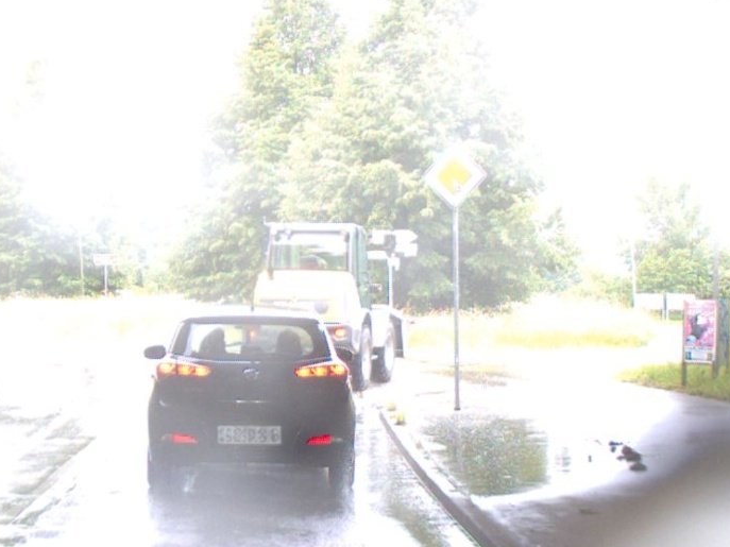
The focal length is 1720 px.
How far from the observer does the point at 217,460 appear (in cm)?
1329

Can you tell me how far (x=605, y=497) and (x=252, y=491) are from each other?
277 cm

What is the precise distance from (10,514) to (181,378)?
1.97 m

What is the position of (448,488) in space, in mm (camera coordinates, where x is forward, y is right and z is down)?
(13263, 646, 1581)

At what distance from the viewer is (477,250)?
176 feet

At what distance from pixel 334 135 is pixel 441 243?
4702 mm

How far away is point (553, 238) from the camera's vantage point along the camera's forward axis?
51193mm

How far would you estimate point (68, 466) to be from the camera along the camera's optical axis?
1526 cm

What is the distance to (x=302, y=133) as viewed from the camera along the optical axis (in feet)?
196

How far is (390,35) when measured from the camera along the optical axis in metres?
53.7

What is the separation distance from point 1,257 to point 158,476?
2509 inches

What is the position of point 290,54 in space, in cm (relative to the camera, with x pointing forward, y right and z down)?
(6151, -269, -748)

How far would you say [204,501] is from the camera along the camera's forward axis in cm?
1317

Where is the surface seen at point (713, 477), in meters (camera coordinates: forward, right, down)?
(13.51, 2.71, 1.51)

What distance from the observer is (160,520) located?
43.2ft

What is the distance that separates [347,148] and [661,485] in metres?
39.4

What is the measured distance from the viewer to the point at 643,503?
11946 millimetres
